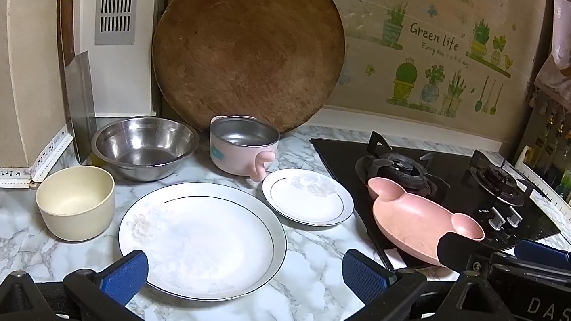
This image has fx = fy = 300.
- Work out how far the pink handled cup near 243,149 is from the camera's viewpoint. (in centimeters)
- 48.8 centimeters
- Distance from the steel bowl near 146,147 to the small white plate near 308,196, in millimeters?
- 312 millimeters
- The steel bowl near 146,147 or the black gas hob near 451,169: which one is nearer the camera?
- the steel bowl
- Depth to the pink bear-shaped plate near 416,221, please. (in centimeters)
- 46.4 centimeters
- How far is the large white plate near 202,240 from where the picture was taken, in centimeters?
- 39.2 centimeters
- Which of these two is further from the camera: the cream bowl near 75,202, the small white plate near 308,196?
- the small white plate
